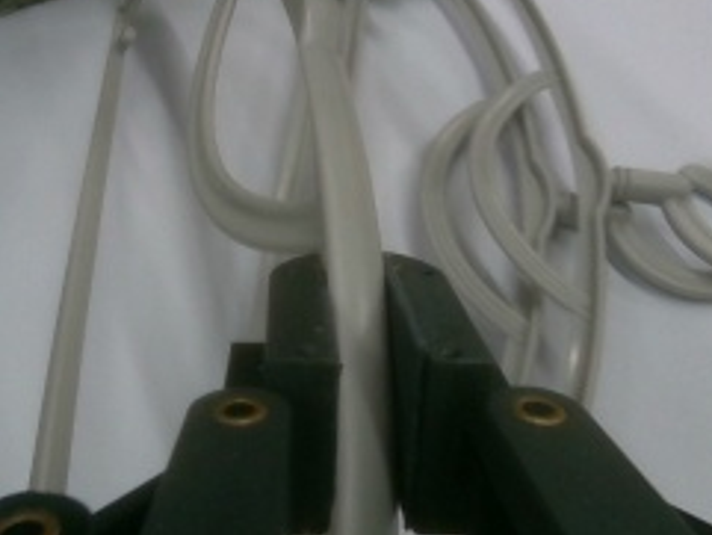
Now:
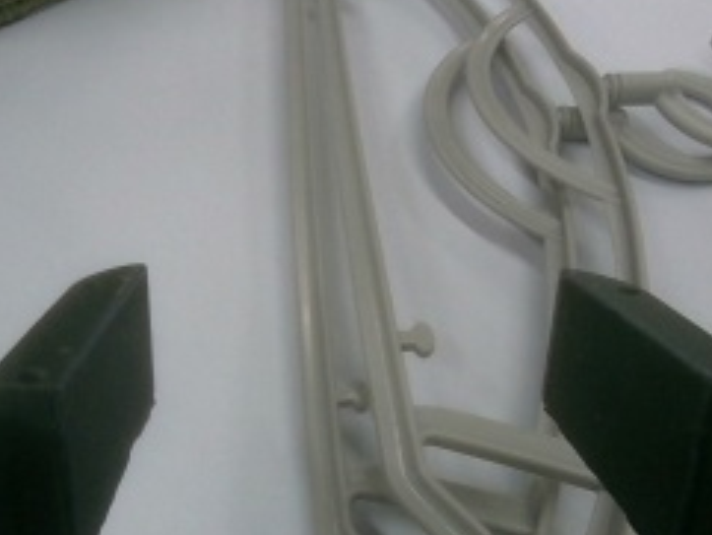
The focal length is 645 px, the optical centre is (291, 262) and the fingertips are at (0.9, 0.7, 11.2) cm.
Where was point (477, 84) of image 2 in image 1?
[478, 154]
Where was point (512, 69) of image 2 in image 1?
[525, 138]
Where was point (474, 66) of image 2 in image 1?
[482, 132]
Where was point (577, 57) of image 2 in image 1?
[591, 142]
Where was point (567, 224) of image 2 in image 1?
[532, 326]
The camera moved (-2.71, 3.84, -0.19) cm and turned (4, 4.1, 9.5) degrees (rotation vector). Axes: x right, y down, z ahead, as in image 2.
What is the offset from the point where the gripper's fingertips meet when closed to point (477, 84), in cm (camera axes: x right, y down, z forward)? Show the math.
In image 1: (478, 154)
Lens distortion: small
Corrected for the turn = (478, 154) rotated by (-4, -4.1, -9.5) degrees = (411, 176)
Shift in y = 176 - 84 = 92 px
Pixels from centre = 176 - 262 = -86 px
Depth = (focal length * move down - pixels from centre * move ahead) / shift = (645 * 3.84 - (-86) * (-0.19)) / 92 = (2476.8 - 16.34) / 92 = 2460.46 / 92 = 26.7 cm
Right of the camera = (x - centre x) * depth / focal length = (477 - 291) * 26.7 / 645 = 7.7 cm
Down from the camera = (y - centre y) * depth / focal length = (84 - 262) * 26.7 / 645 = -7.4 cm
From the fingertips = (right, down, depth) - fingertips = (7.7, -7.4, 26.7) - (0.9, 0.7, 11.2) = (6.8, -8.1, 15.5) cm
Between the fingers? no
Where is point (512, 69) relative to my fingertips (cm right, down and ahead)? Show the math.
In image 1: (525, 138)
Lens distortion: small
Corrected for the turn = (525, 138) rotated by (-4, -4.1, -9.5) degrees = (453, 154)
Shift in y = 154 - 69 = 85 px
Pixels from centre = 154 - 262 = -108 px
Depth = (focal length * move down - pixels from centre * move ahead) / shift = (645 * 3.84 - (-108) * (-0.19)) / 85 = (2476.8 - 20.52) / 85 = 2456.28 / 85 = 28.9 cm
Right of the camera = (x - centre x) * depth / focal length = (512 - 291) * 28.9 / 645 = 9.9 cm
Down from the camera = (y - centre y) * depth / focal length = (69 - 262) * 28.9 / 645 = -8.6 cm
From the fingertips = (right, down, depth) - fingertips = (9.9, -8.6, 28.9) - (0.9, 0.7, 11.2) = (9.0, -9.3, 17.7) cm
Between the fingers? no
